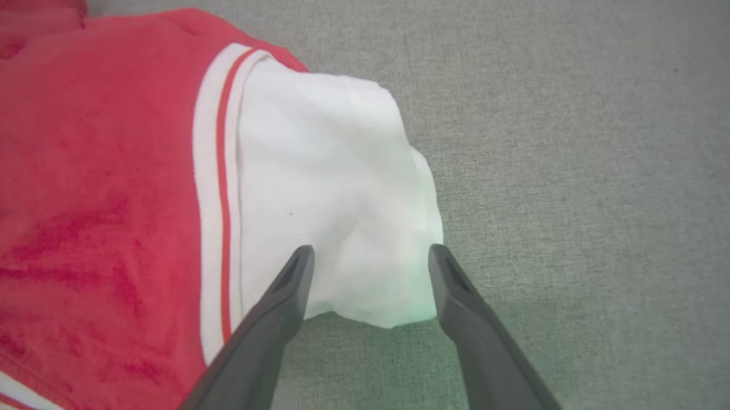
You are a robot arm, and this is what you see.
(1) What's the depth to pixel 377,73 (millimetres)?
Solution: 157 mm
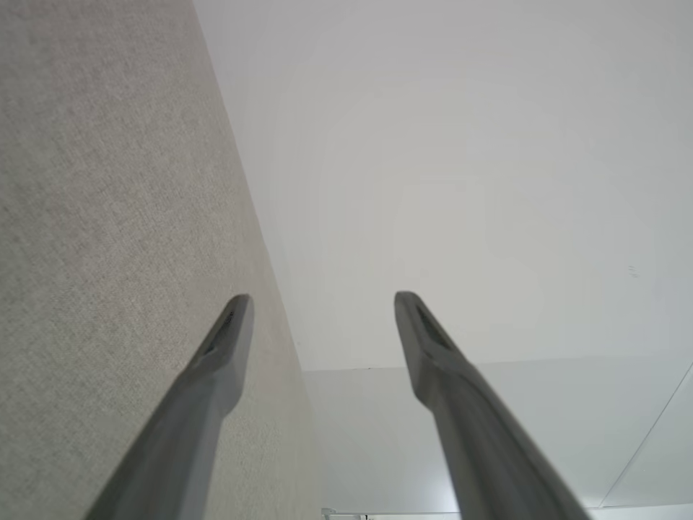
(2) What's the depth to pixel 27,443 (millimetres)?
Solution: 126 mm
